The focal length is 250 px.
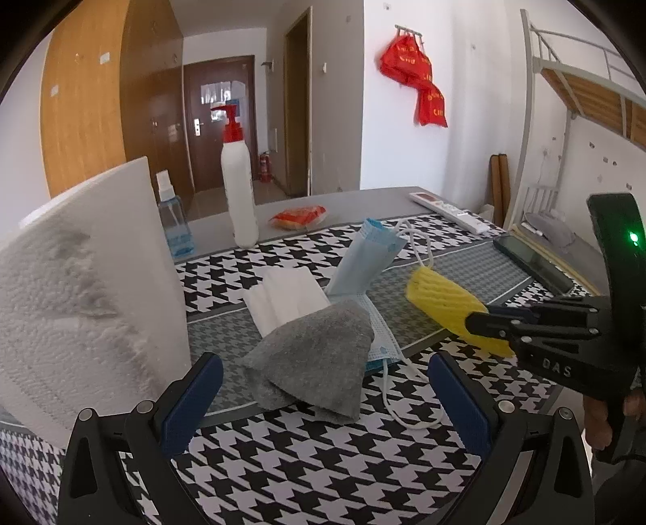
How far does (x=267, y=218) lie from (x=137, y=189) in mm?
293

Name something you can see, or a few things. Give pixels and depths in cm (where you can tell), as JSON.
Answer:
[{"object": "white folded tissue", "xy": [286, 295], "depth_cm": 23.3}, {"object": "white foam box", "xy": [85, 282]}, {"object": "folded grey cloth", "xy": [315, 354], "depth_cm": 15.0}, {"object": "blue spray bottle", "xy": [173, 226], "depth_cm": 29.9}, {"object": "pump bottle", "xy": [238, 181], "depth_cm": 27.9}, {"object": "red packet", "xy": [299, 215], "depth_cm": 36.8}]

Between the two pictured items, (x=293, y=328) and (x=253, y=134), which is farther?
(x=253, y=134)

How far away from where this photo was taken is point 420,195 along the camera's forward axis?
0.493 m

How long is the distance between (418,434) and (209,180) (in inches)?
152.31

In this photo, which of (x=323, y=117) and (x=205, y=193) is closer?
(x=323, y=117)

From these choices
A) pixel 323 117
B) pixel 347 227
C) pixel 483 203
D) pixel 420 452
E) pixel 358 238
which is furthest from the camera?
pixel 483 203

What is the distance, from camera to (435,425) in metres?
0.141

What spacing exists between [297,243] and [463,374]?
11.49 inches

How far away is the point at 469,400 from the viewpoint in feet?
0.229

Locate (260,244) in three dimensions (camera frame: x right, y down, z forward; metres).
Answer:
(-0.091, -0.051, 0.343)

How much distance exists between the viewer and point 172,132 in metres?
1.849

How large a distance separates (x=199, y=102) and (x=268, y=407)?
12.603 ft

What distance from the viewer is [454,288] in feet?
0.621

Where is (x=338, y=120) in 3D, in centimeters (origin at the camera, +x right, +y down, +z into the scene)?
(8.5, -102.8, 135.8)

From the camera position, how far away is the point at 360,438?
13.9 centimetres

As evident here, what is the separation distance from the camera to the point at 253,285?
10.57 inches

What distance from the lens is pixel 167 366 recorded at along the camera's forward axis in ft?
0.396
